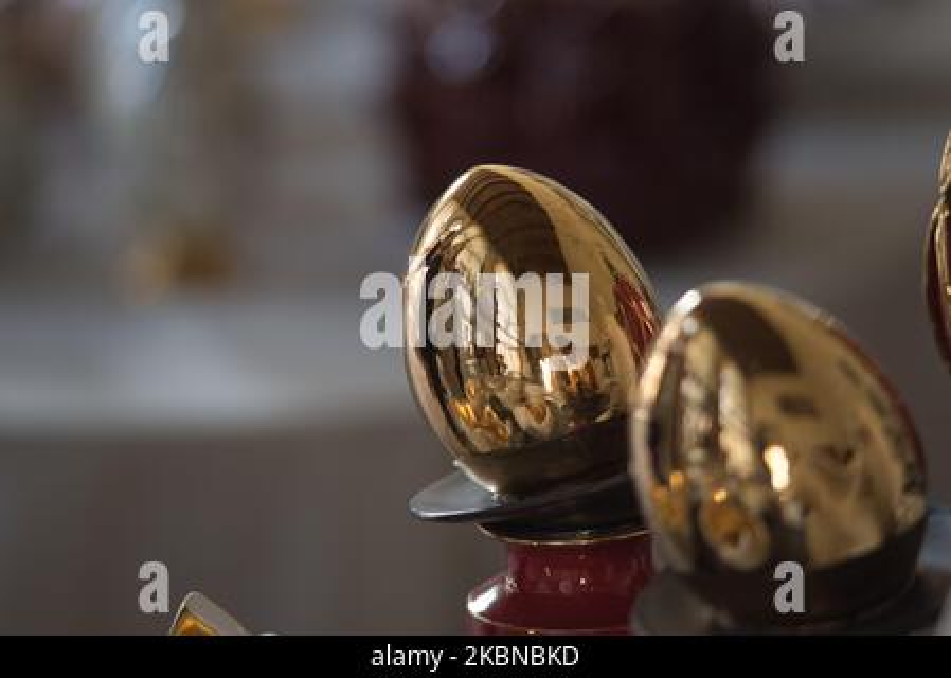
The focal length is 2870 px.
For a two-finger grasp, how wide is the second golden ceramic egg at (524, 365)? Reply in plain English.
About 7 centimetres.
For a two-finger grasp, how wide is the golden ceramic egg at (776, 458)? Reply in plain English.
About 7 centimetres.
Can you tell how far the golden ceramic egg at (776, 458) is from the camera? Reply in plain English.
Approximately 68 centimetres.
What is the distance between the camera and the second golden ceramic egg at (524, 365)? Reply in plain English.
Around 78 centimetres.
